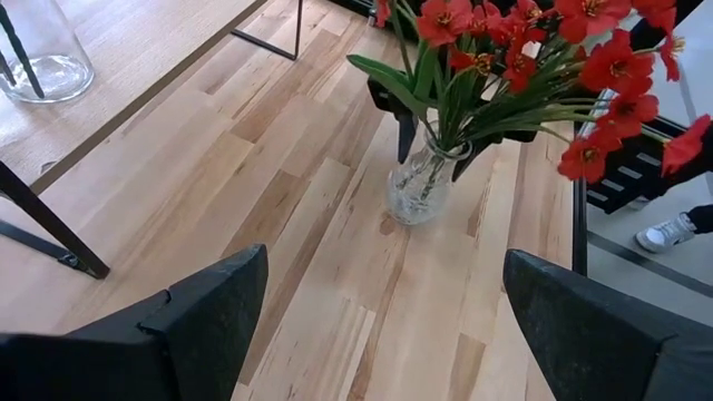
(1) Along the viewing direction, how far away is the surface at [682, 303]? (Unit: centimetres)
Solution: 170.7
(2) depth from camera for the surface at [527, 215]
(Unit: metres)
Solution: 0.512
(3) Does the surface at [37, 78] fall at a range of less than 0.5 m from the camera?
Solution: yes
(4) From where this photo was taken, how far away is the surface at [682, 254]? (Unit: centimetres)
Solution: 189.2
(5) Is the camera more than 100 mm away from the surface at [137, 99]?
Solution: yes
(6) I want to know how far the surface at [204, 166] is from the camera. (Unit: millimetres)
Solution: 437
